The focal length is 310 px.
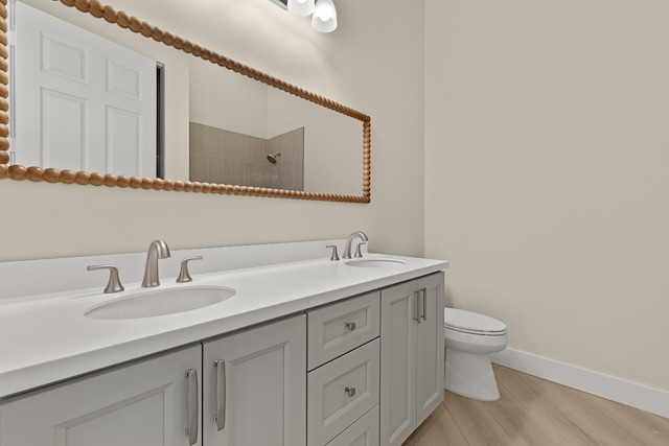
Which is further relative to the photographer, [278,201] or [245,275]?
[278,201]

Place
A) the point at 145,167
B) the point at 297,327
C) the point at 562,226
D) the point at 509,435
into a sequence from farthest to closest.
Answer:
the point at 562,226
the point at 509,435
the point at 145,167
the point at 297,327

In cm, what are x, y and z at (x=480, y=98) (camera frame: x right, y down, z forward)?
(106, -91, 222)

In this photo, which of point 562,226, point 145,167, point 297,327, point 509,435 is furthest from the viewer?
point 562,226

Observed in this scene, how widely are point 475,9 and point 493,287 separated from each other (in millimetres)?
2028

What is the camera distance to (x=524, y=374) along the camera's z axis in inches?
79.4

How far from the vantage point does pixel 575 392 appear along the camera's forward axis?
1809 mm

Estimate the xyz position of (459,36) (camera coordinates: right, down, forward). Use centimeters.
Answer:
(95, -142, 231)

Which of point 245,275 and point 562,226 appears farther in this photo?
point 562,226

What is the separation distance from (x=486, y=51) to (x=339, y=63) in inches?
46.4

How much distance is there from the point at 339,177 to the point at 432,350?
103 centimetres

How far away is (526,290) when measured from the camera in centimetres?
203

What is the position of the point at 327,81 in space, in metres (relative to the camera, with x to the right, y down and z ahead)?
(-0.04, -0.80, 1.72)

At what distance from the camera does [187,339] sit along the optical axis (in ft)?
1.97

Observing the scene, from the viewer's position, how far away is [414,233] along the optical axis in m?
2.40

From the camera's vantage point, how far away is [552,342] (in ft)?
6.34

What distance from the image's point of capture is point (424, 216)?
2516mm

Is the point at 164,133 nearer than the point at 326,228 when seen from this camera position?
Yes

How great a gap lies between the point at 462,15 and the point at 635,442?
2.75 metres

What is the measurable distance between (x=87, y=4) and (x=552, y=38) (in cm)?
240

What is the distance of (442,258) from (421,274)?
3.86ft

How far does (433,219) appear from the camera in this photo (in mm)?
2467

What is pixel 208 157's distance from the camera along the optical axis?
121cm
